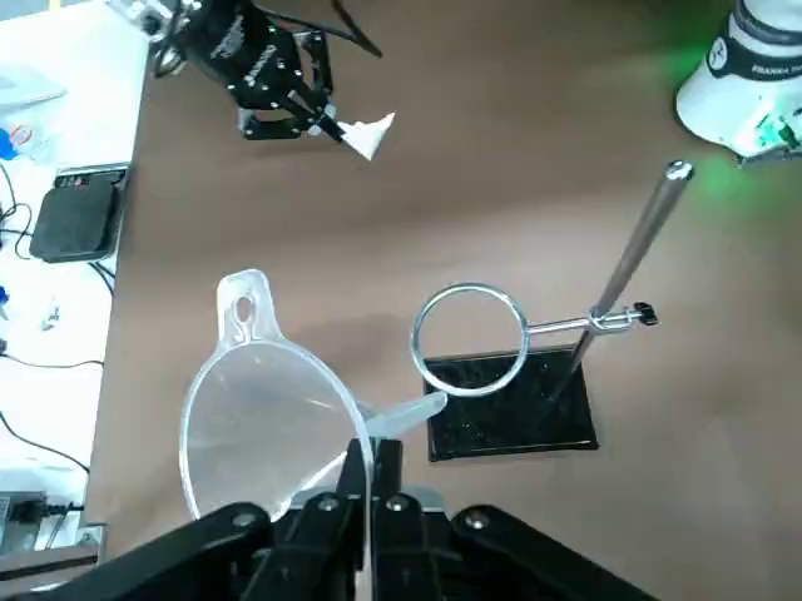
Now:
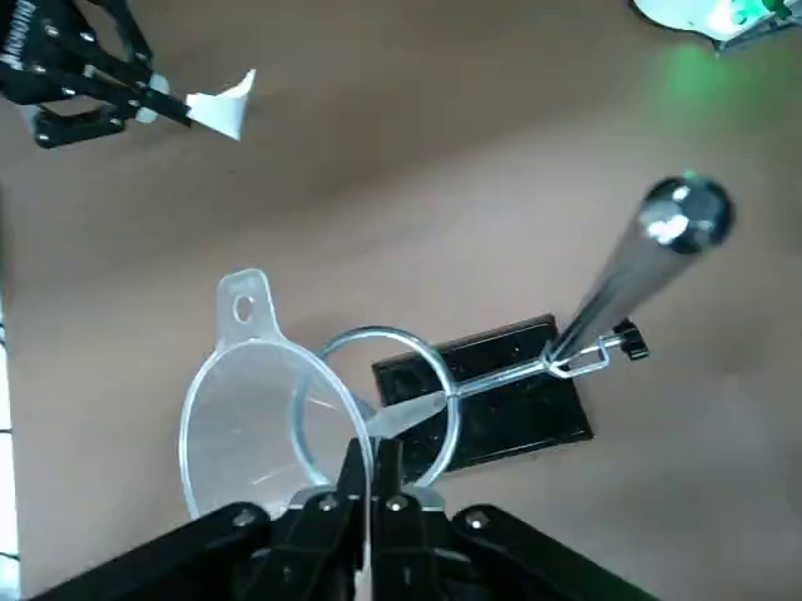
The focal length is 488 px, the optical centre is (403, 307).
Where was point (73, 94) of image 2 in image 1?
[276, 107]
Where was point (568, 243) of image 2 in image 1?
[599, 290]
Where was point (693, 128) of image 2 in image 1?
[713, 218]
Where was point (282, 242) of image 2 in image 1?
[364, 249]
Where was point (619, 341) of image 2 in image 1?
[638, 314]
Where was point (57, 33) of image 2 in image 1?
[283, 67]
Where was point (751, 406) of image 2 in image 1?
[732, 445]
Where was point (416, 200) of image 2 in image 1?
[480, 236]
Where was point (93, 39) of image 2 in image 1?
[300, 74]
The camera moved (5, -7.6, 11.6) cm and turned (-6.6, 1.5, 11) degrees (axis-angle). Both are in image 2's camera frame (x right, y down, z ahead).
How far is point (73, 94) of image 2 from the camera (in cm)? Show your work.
Match in image 1: (276, 107)
Lens distortion: small
With the camera's turn undone = (276, 107) rotated by (6.6, -1.5, -11) degrees = (211, 68)
Shift in x = 211 - 73 = 138 px
Pixels from centre = 211 - 403 = -192 px
Depth = (focal length * move right - pixels from centre * move ahead) / shift = (488 * 5 - (-192) * 11.6) / 138 = (2440 - (-2227.2)) / 138 = 4667.2 / 138 = 33.8 cm
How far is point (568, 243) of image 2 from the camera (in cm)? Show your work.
Match in image 1: (599, 290)
Lens distortion: small
With the camera's turn undone = (599, 290) rotated by (6.6, -1.5, -11) degrees = (575, 198)
Shift in y = 198 - 243 = -45 px
Pixels from centre = 198 - 307 = -109 px
Depth = (focal length * move down - pixels from centre * move ahead) / shift = (488 * (-7.6) - (-109) * 11.6) / (-45) = (-3708.8 - (-1264.4)) / (-45) = -2444.4 / (-45) = 54.3 cm
